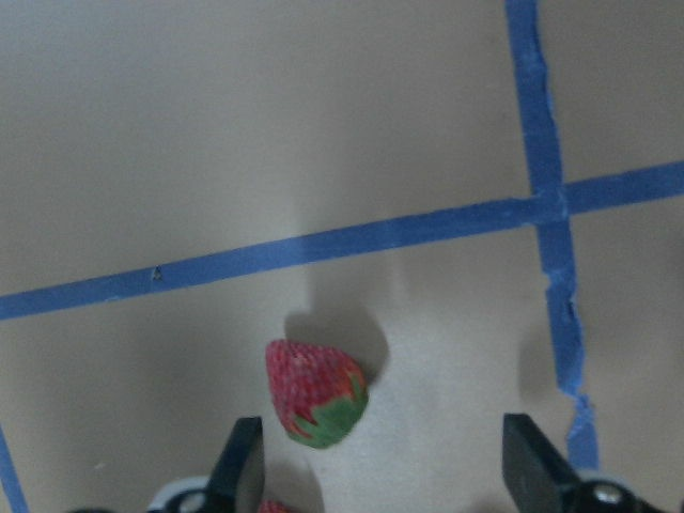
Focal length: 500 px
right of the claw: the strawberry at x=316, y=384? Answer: No.
